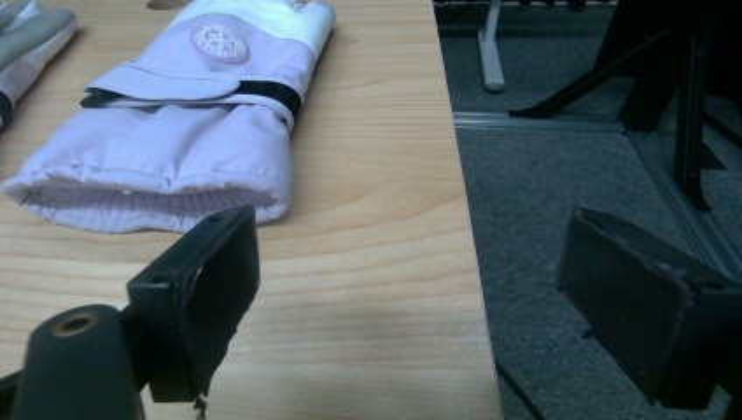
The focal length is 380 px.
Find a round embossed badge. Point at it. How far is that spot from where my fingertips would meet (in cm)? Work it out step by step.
Where the fingertips would meet: pixel (400, 231), depth ~ 11.2 cm
Round embossed badge: pixel (217, 41), depth ~ 20.9 cm
Forward = object depth - fingertip depth = 20.9 - 11.2 = 9.7 cm
Right of the fingertips ~ -9.3 cm
Down from the fingertips ~ -10.0 cm
Total distance = sqrt(forward**2 + right**2 + down**2) = sqrt(9.7**2 + (-9.3)**2 + (-10.0)**2) = 16.8 cm
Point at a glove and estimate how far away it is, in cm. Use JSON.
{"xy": [168, 153], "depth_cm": 14.9}
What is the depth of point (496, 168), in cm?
110.5
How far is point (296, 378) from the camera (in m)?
0.117
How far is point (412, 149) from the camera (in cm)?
19.5
